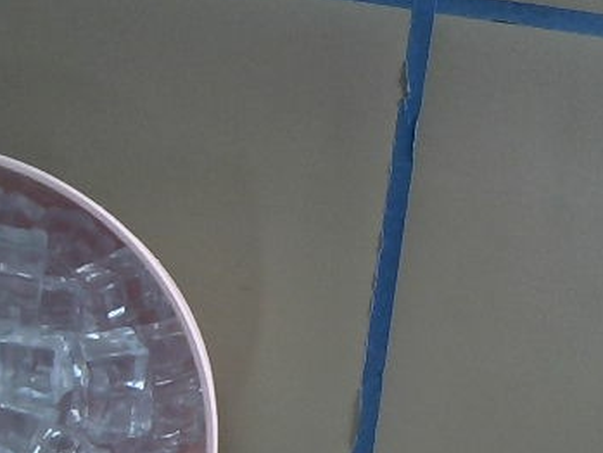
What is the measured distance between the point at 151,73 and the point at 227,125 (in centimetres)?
4.0

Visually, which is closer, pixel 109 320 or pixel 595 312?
pixel 109 320

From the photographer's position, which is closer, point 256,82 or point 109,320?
point 109,320

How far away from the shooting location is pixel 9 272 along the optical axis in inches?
12.41

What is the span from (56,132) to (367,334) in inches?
6.55

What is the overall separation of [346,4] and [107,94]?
0.373 feet

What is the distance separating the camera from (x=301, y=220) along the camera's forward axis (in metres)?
0.367

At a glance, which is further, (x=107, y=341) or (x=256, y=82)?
(x=256, y=82)

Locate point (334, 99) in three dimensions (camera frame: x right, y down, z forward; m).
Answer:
(0.015, -0.057, 0.365)

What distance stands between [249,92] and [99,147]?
0.072 m

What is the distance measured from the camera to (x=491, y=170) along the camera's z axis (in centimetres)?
35.9

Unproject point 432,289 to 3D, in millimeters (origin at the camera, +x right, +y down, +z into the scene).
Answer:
(60, 29, 362)

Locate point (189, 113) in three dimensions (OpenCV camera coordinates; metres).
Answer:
(-0.050, -0.050, 0.371)

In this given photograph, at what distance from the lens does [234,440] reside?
0.370 meters

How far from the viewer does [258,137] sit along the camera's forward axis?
36.8 cm

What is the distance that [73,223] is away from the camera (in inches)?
12.23

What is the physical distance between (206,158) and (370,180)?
0.244 ft

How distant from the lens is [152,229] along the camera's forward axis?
373mm

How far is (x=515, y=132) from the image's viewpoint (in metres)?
0.358

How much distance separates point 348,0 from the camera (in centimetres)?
36.4

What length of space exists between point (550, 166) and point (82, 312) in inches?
8.24
